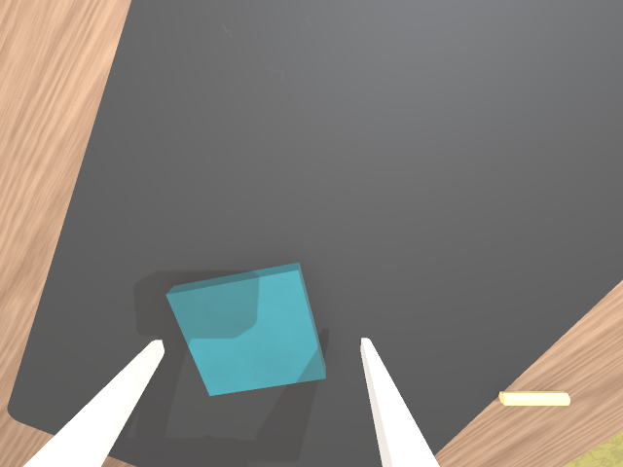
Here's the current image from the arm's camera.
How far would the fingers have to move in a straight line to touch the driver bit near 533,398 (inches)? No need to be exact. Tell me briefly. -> It measures 7in.
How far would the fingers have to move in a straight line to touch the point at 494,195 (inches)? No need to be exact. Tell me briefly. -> It measures 5in.
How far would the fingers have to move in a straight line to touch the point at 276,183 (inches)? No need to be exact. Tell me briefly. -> It measures 3in.
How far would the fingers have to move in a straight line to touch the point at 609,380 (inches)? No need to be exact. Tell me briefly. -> It measures 8in.
